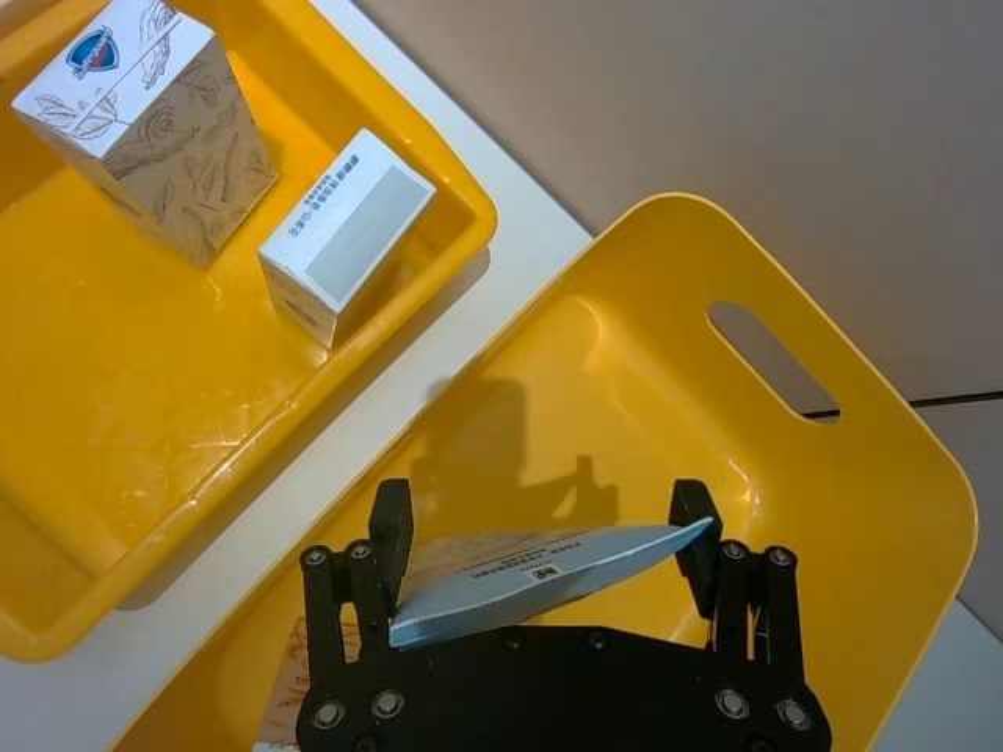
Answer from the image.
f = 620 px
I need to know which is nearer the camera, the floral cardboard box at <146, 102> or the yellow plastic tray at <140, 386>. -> floral cardboard box
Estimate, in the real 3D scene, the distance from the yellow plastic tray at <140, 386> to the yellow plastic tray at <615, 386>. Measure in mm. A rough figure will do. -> 240
